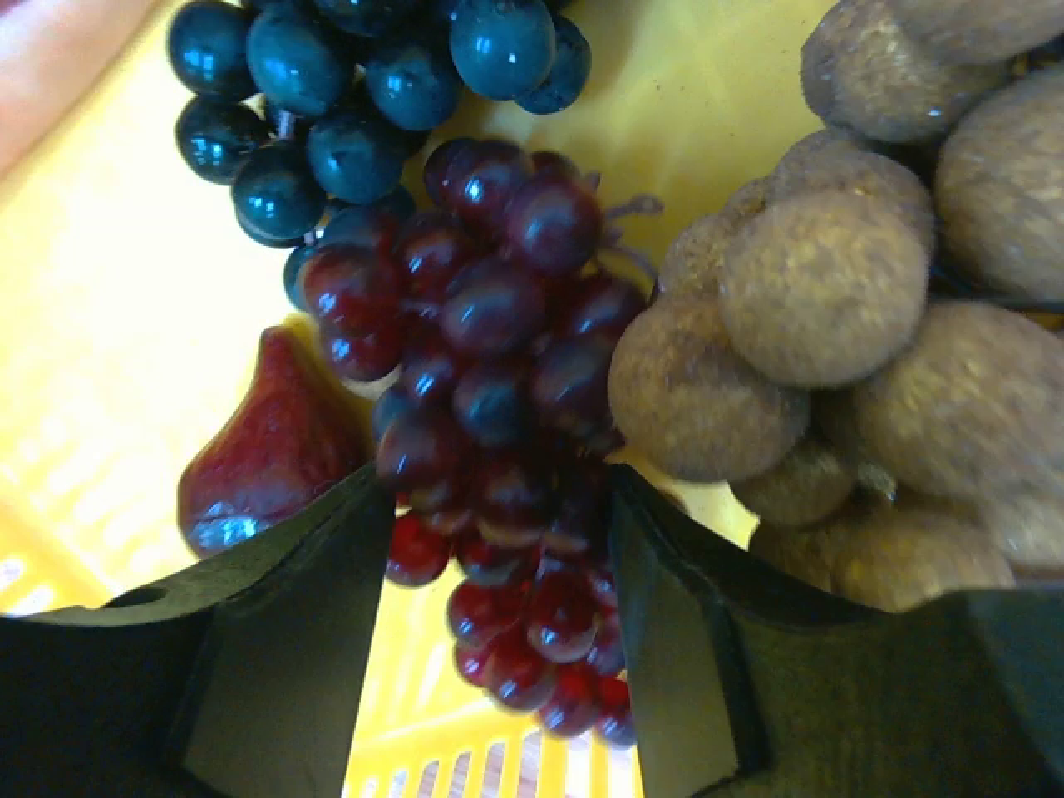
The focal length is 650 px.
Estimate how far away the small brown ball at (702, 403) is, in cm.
9.2
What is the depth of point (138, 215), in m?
0.17
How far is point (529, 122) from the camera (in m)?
0.15
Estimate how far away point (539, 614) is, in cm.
13.6
